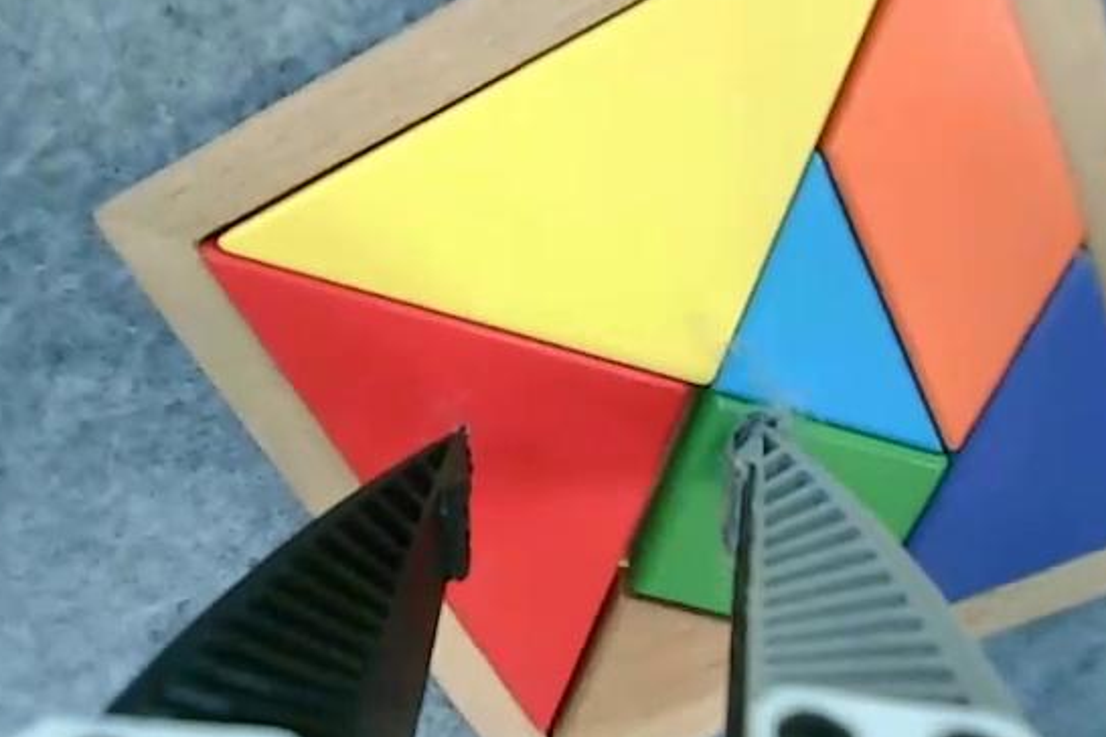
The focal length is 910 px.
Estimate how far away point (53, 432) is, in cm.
14.1
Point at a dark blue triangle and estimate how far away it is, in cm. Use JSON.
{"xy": [1056, 446], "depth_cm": 12.8}
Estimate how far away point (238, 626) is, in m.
0.090
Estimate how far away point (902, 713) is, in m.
0.075
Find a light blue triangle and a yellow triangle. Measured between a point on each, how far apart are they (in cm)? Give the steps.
Light blue triangle: at (817, 335), depth ≈ 12.1 cm
Yellow triangle: at (624, 183), depth ≈ 11.4 cm
Offset in the image plane ≈ 3.2 cm
Depth offset = 12.1 - 11.4 = 0.7 cm
Straight-line distance = √(offset in the image plane² + depth offset²) = √(3.2² + 0.7²) = 3.3 cm
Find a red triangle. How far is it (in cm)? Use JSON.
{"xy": [479, 414], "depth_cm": 12.7}
